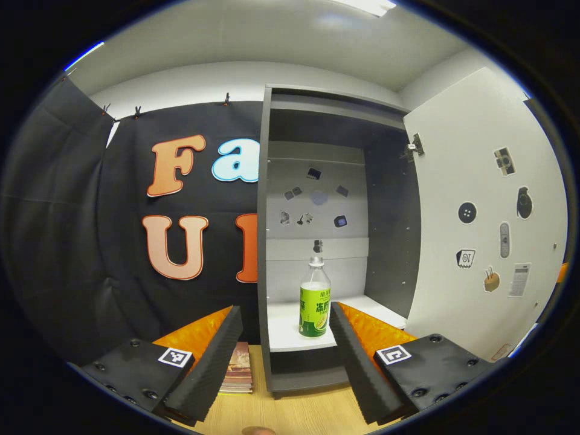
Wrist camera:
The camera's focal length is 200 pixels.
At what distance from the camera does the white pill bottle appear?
I can't tell, because I don't see any white pill bottle.
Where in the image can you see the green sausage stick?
I can't spot any green sausage stick.
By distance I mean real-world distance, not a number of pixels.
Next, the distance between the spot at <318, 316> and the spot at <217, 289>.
52 centimeters.
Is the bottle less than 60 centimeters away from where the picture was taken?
Yep.
